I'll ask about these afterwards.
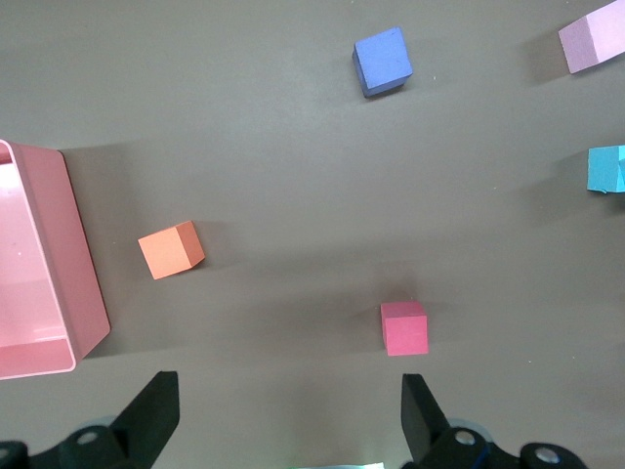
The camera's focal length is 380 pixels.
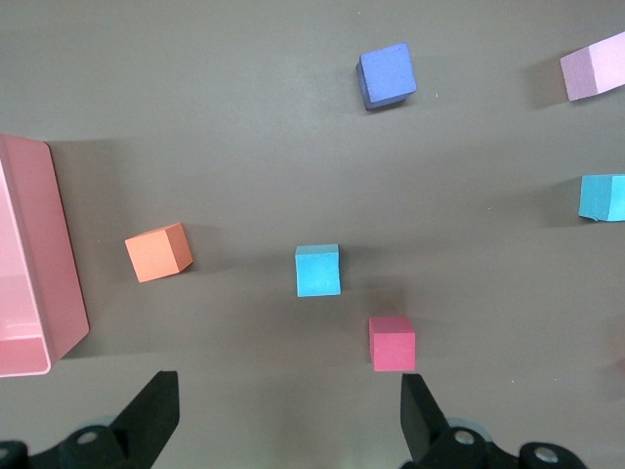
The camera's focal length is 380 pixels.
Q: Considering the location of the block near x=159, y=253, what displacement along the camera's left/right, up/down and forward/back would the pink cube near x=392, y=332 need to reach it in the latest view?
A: 0.319 m to the left; 0.111 m up; 0.014 m back
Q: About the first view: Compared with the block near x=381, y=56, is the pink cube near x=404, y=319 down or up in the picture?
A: Down
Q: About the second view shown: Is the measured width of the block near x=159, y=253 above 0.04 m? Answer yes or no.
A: Yes
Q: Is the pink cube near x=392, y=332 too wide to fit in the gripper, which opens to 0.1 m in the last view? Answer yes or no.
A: No
